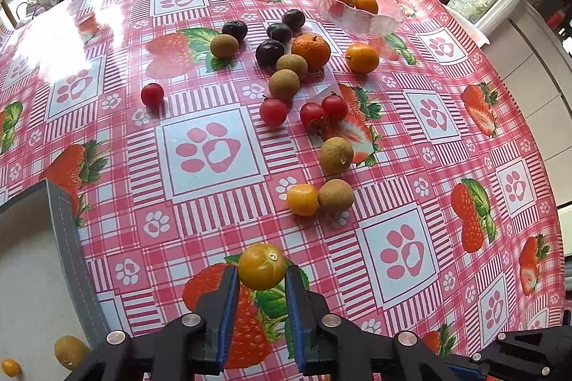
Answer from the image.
is the yellow cherry tomato thinner than 1.7 inches across yep
What's the straight distance from the brown longan at (336, 196) over to the yellow cherry tomato at (262, 266)? No need to be exact. approx. 3 inches
Judging from the image, how far is the grey-rimmed white tray at (62, 240) from the orange at (311, 50)? No need to be exact. approx. 10 inches
